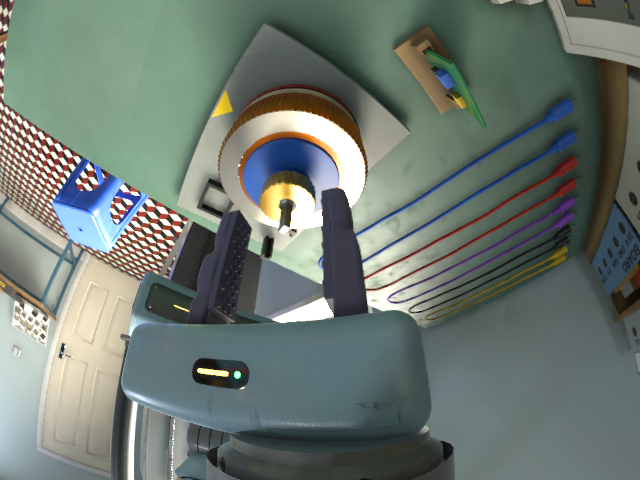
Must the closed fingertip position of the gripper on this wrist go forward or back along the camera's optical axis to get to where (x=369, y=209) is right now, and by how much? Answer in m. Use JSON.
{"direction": "forward", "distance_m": 0.113}

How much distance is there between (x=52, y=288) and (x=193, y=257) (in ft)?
7.195

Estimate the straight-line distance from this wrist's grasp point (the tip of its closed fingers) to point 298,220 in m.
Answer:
0.023

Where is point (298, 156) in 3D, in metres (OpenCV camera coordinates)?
(-0.012, -0.045, 0.125)

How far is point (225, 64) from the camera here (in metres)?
0.123

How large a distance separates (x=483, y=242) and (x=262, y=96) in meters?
0.308

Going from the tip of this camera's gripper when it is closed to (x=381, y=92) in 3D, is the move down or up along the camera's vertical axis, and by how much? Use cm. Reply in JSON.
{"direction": "up", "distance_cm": 8.4}

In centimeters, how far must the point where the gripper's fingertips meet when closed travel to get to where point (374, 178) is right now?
10.2

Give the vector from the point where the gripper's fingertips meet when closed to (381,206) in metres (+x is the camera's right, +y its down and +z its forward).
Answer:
(0.058, -0.014, 0.110)

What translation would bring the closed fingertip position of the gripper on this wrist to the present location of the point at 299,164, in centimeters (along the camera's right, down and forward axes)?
(-1.3, -2.3, 1.1)

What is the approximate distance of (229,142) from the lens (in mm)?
118

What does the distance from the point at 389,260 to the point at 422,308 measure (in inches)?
8.17

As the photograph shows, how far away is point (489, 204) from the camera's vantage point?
0.221m

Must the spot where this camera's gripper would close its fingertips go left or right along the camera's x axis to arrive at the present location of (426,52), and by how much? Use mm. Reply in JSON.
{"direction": "right", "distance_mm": 60}

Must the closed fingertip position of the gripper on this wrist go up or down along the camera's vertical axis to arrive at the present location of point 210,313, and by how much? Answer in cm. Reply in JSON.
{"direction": "down", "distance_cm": 4.8}

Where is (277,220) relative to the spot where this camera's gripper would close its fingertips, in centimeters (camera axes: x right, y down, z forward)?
(-2.6, 0.7, 1.7)

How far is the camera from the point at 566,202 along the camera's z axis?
199 mm

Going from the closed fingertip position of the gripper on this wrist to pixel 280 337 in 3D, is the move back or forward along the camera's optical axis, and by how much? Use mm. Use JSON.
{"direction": "back", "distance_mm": 60}

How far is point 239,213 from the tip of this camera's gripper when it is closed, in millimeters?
44

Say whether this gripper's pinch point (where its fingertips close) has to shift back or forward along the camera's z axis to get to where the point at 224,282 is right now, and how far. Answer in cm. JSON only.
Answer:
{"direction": "back", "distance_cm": 2.1}
